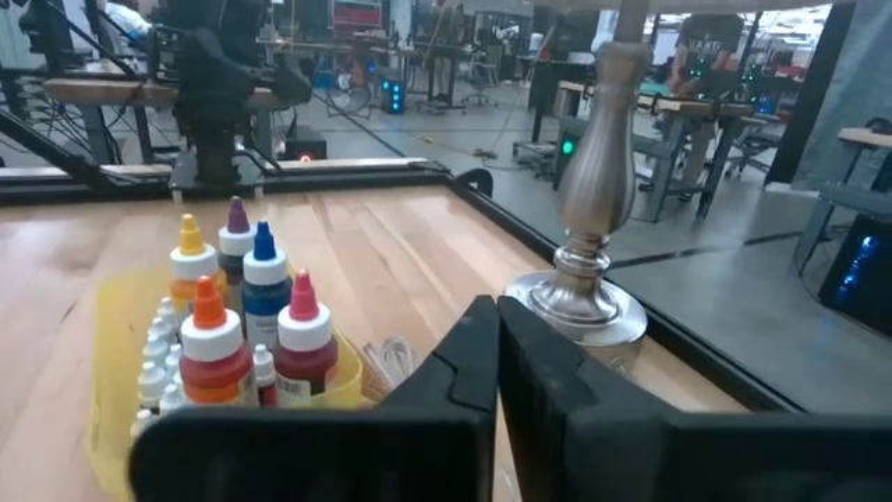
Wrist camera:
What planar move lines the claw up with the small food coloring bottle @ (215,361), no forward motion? 0.127 metres to the left; 0.075 metres down
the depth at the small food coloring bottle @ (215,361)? 0.225 metres
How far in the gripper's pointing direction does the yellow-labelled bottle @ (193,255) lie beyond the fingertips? 0.181 metres
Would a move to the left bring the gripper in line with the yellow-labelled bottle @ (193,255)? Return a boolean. true
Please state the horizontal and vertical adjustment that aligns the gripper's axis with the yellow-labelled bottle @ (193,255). 0.180 metres to the left; 0.052 metres down
